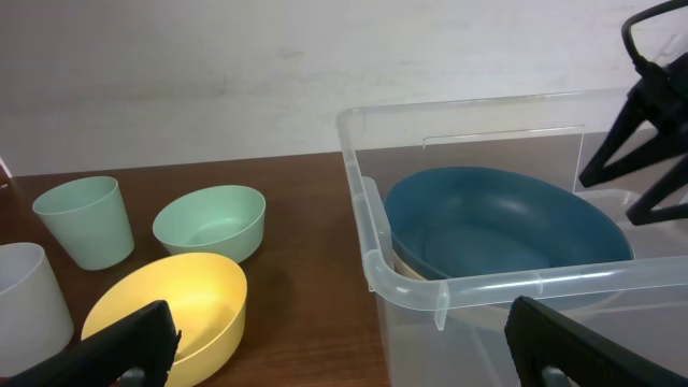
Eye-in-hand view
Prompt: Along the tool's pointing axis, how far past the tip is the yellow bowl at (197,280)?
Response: ~17.9 cm.

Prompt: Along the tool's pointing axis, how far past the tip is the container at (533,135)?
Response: ~32.0 cm.

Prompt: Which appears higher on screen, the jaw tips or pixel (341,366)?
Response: The jaw tips.

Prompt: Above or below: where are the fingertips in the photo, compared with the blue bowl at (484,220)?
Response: Below.

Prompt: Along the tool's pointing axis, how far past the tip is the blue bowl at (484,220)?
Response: ~25.7 cm.

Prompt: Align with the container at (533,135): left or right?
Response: Right.

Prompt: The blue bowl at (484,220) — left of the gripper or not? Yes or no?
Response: No.

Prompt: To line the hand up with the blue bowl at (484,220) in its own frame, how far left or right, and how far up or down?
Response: Right 15.1 cm, then down 12.0 cm.

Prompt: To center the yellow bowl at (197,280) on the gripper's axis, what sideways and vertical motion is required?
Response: Left 13.5 cm, then down 13.8 cm.

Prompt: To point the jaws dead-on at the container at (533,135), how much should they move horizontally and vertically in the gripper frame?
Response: Right 21.8 cm, then down 4.4 cm.

